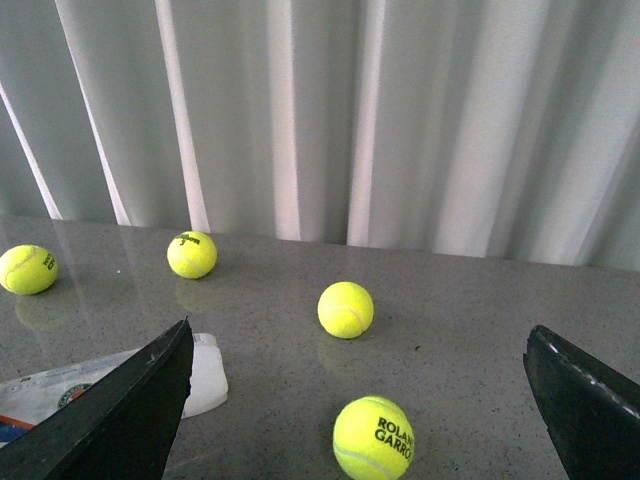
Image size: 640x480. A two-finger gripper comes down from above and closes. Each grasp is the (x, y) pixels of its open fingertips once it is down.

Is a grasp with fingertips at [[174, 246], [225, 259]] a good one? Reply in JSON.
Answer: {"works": true}

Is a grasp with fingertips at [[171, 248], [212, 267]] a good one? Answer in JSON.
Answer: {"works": true}

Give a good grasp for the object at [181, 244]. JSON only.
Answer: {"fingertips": [[160, 261], [223, 251]]}

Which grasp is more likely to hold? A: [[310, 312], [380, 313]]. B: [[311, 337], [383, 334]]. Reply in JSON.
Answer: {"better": "A", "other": "misses"}

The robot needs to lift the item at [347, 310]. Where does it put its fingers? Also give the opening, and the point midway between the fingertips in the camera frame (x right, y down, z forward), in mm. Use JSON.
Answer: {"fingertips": [[311, 312], [379, 312]], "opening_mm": 82, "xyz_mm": [30, 81, 479]}

